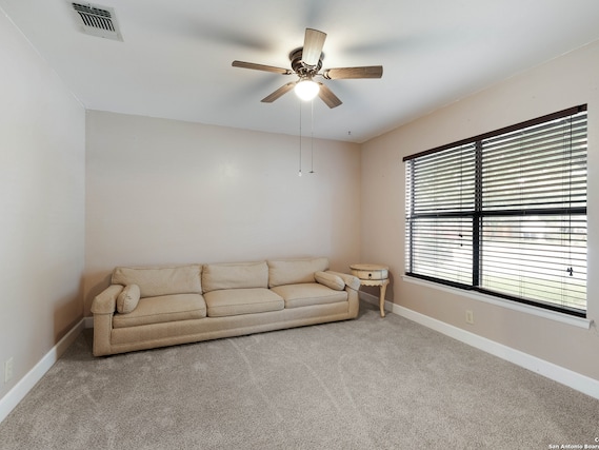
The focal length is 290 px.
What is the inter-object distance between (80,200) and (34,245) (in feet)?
3.95

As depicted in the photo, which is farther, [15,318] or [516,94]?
[516,94]

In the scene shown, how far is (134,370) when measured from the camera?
98.6 inches

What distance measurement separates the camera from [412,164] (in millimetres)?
3877

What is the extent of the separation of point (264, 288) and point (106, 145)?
8.58 feet

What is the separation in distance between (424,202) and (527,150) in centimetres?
126

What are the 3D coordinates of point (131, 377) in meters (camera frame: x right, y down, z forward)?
(-1.37, 1.24, 2.38)

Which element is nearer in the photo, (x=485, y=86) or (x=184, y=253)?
(x=485, y=86)

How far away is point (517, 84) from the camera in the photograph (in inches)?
103

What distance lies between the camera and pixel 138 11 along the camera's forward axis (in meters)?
1.89

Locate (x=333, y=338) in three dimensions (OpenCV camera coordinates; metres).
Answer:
(0.37, 1.24, 3.19)

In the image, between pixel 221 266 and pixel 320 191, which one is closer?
pixel 221 266

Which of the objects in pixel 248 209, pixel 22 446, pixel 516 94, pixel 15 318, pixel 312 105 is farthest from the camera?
pixel 248 209

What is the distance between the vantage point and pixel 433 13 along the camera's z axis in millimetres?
1865

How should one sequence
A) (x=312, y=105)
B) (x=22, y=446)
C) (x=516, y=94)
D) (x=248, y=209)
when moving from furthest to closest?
(x=248, y=209), (x=312, y=105), (x=516, y=94), (x=22, y=446)

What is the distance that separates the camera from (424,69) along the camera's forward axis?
252cm

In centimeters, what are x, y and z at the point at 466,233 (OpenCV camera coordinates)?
(181, 9, 313)

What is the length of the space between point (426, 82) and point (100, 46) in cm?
279

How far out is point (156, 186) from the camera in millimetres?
3757

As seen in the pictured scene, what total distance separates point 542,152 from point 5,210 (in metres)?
4.07

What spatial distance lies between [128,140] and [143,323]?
88.1 inches

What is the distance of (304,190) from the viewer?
4.54m

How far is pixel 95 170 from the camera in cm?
351
